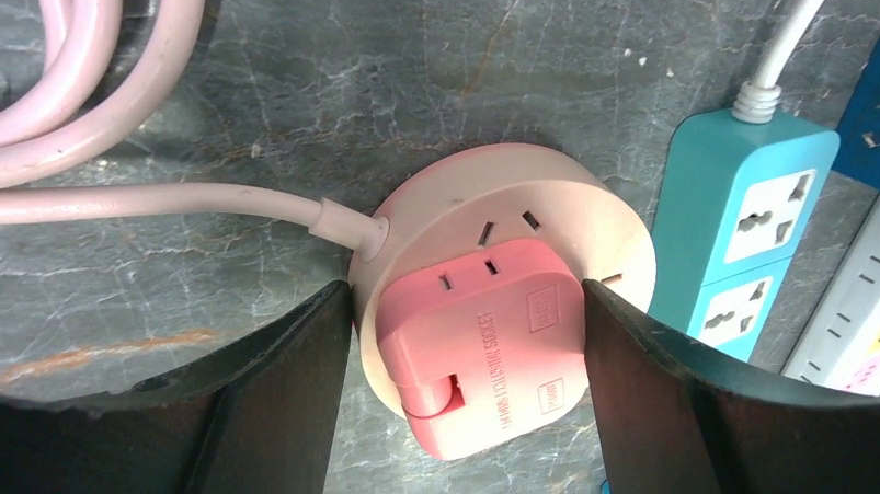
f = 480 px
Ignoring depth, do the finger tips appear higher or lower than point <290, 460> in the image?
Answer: higher
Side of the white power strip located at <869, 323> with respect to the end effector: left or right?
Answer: right
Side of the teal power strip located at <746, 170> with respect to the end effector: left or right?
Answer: right
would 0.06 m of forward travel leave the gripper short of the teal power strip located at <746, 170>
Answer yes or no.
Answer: no
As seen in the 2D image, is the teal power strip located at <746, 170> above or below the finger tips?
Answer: above
